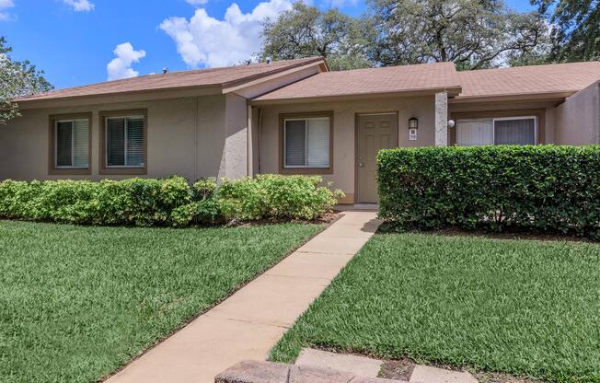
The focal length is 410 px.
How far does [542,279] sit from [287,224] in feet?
16.2

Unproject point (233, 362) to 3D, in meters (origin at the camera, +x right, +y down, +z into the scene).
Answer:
(-0.51, 1.30, 3.16)

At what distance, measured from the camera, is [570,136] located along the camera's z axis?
9539 mm

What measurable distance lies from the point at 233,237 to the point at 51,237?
133 inches

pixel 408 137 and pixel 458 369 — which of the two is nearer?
pixel 458 369

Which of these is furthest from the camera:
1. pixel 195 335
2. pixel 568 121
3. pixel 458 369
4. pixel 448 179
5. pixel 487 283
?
pixel 568 121

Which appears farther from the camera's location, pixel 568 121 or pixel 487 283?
pixel 568 121

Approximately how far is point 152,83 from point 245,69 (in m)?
3.02

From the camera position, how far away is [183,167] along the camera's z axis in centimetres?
1011

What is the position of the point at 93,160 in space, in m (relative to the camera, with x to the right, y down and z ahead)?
(-5.51, -0.82, 11.05)

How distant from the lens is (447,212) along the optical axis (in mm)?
7414

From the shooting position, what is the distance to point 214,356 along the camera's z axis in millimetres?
3256

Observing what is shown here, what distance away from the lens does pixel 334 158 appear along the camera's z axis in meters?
10.7

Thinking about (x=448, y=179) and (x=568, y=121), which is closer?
(x=448, y=179)

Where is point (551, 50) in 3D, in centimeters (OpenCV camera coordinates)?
(1408, -790, 2320)

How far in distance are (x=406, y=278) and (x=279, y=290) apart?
1.49 meters

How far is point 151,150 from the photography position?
34.3ft

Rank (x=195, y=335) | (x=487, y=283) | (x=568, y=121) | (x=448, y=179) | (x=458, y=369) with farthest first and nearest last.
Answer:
(x=568, y=121) > (x=448, y=179) > (x=487, y=283) > (x=195, y=335) > (x=458, y=369)

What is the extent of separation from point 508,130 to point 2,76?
13742 millimetres

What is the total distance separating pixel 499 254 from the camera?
5828 millimetres

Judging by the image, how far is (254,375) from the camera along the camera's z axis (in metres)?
2.50

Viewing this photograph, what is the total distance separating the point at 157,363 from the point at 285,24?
3114cm

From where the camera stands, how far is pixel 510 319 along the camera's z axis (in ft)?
11.8
